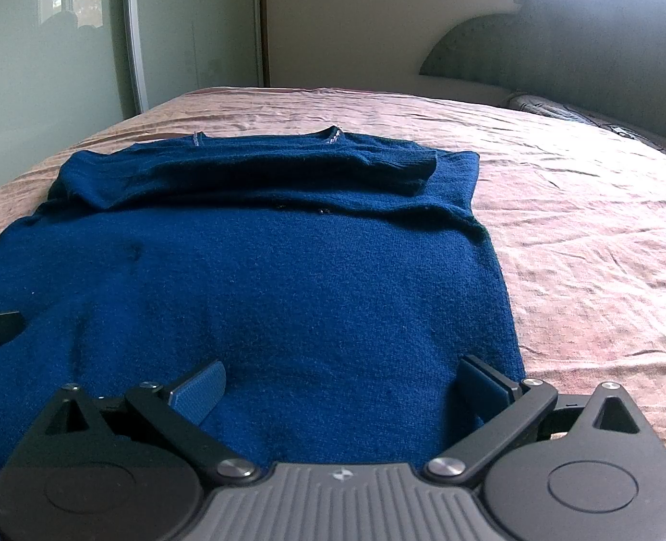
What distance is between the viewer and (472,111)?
0.601 meters

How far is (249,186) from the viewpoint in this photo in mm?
273

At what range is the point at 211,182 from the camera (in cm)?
27.4

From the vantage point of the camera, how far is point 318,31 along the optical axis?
1.367 m

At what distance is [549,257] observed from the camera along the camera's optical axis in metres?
0.210

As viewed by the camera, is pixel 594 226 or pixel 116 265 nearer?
pixel 116 265

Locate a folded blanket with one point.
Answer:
[562,108]

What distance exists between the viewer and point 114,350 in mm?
145

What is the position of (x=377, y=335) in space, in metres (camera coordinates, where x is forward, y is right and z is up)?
(0.160, 0.020, -0.030)

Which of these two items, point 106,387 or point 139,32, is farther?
point 139,32

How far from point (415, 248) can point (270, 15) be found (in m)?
1.702

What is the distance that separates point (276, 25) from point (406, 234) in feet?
5.456

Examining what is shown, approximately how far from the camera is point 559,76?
110.0cm

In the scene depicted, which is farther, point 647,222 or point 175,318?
point 647,222

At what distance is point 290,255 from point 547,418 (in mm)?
162

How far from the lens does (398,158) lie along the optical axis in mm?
290

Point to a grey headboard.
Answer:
[586, 43]

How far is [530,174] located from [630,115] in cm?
139.9

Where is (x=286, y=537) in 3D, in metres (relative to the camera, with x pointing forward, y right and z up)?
(0.040, -0.007, -0.038)
